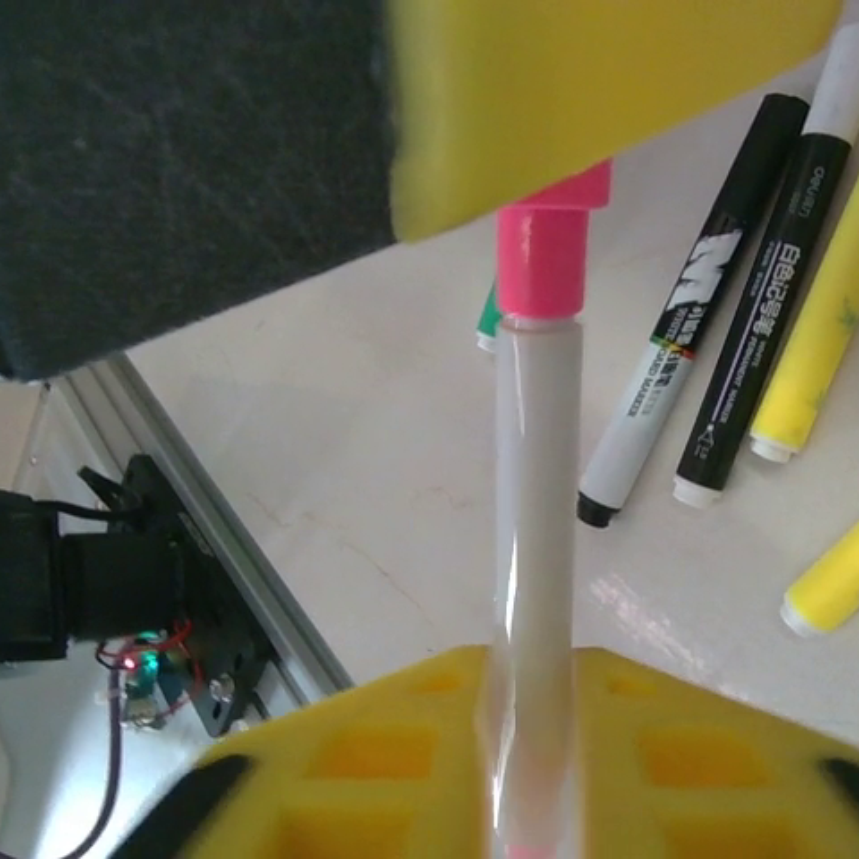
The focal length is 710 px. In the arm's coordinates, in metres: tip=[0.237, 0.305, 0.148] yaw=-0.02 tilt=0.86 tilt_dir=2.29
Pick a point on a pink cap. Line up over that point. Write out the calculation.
Pink cap: pixel (546, 249)
Spot straight below the gripper: (808, 602)
Error right in the picture ~ 0.020 m, ignoring height (the point only appears left of the landing spot because of the viewpoint)
Error up in the picture ~ 0.047 m
Picture right, in the arm's axes = (cos(yaw), sin(yaw)) = (cos(-0.02), sin(-0.02)) = (1.000, -0.020)
Picture up, in the arm's axes = (-sin(yaw), cos(yaw)) = (0.020, 1.000)
Move = error right * picture right + error up * picture up = 0.020 * (1.000, -0.020) + 0.047 * (0.020, 1.000) = (0.021, 0.047) m
Target = tip + move = (0.237, 0.305) + (0.021, 0.047) = (0.258, 0.352) m
Length of the move = sqrt(0.021**2 + 0.047**2) = 0.051 m
Lined up already (within 0.02 m)? 0.051 >= 0.02, so no
